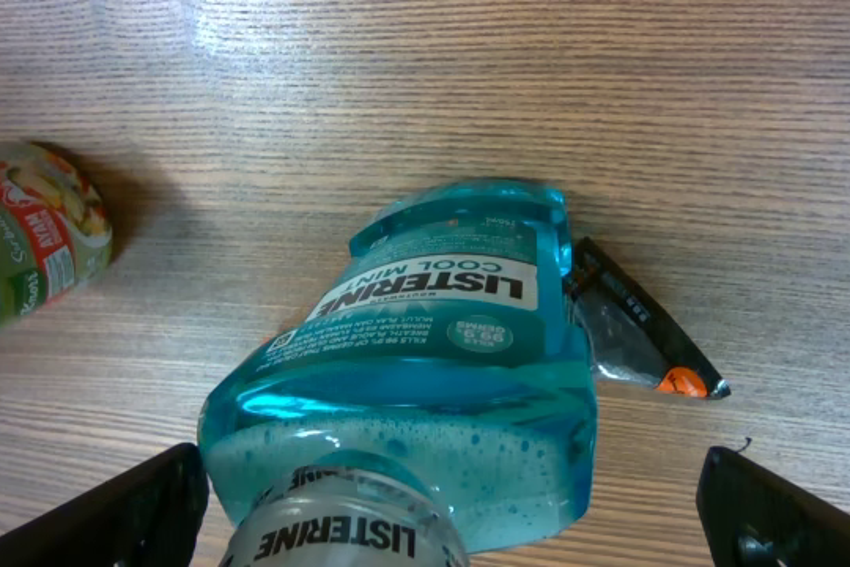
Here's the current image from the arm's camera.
Query: What lateral offset do the fingertips have to make up to be aligned with the jar at (33, 229)?
A) right by 15.3 cm
B) left by 15.3 cm
Result: B
Query: Compute the lateral displacement of the black foil packet at (644, 353) from the center of the fingertips.
A) right by 6.6 cm
B) left by 6.6 cm
Result: A
Query: How far in front of the tool tip does the black foil packet at (644, 353) sit along the tool axis, ignoring sideways offset?
A) 3.9 cm
B) 7.9 cm
Result: B
Query: Question for the scene: gripper goes 5 cm ahead in its facing direction — is the jar at (33, 229) still beyond it?
A) No
B) Yes
Result: B
